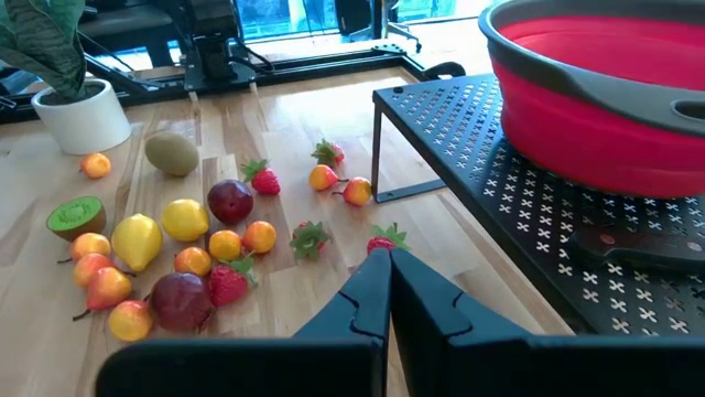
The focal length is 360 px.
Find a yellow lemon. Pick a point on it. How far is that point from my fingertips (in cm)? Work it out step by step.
Where the fingertips would meet: pixel (395, 260), depth ≈ 10.9 cm
Yellow lemon: pixel (184, 215), depth ≈ 35.7 cm
Forward = object depth - fingertip depth = 35.7 - 10.9 = 24.8 cm
Right of the fingertips ≈ -18.7 cm
Down from the fingertips ≈ -0.2 cm
Distance = √(forward² + right² + down²) = √(24.8² + (-18.7)² + (-0.2)²) = 31.1 cm
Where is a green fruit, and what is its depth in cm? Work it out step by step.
Pixel: (170, 149)
Opposite edges: (163, 171), (180, 135)
Size in pixels = √((180 - 163)² + (171 - 135)²) = 40 px
Real size ≈ 5.0 cm
Distance = focal length · real size / size in pixels = 360 · 5.0 / 40 = 45.0 cm
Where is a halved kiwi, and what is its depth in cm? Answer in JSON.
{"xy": [77, 218], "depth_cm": 36.0}
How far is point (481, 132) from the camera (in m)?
0.276
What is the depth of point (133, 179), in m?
0.463
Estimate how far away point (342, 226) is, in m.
0.392
